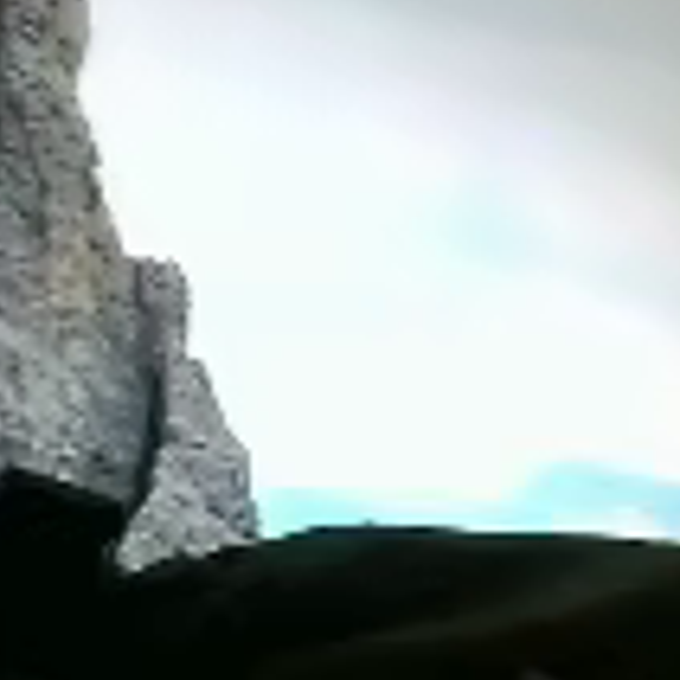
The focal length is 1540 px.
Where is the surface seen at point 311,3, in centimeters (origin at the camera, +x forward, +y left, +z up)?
(47.6, 0.9, 10.2)

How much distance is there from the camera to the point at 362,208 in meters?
0.461

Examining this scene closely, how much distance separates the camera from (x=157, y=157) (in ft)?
1.447

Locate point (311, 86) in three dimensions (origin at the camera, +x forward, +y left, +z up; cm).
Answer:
(46.7, 0.9, 7.5)

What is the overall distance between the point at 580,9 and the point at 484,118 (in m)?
0.057

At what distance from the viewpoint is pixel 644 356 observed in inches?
19.13

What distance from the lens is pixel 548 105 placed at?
49.9cm

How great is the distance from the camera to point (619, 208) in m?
0.499

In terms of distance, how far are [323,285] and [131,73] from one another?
8.2 cm

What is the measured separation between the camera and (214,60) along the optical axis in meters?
0.457

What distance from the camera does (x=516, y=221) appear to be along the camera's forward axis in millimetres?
482

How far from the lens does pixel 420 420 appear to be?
0.450m

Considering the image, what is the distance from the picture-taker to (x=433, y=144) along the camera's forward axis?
1.568 feet

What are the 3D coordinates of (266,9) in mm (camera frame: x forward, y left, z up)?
(469, 22, 99)

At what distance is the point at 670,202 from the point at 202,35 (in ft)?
0.525

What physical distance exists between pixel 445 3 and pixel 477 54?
0.063ft

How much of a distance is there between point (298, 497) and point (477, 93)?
14.5 centimetres
